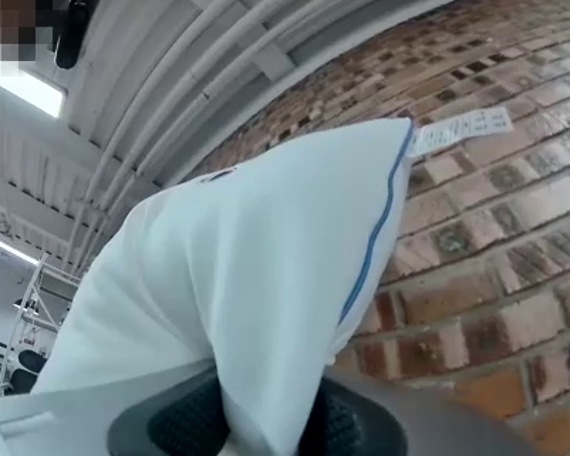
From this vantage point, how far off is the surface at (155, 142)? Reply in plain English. In this image, the depth of the surface at (155, 142) is roughly 49.8 inches.
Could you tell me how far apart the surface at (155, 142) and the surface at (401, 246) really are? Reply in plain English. A string stretched from the surface at (155, 142) to the surface at (401, 246) would measure 60.6 inches.
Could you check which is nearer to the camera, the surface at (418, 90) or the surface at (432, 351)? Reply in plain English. In the depth comparison of the surface at (418, 90) and the surface at (432, 351), the closer one is the surface at (432, 351).
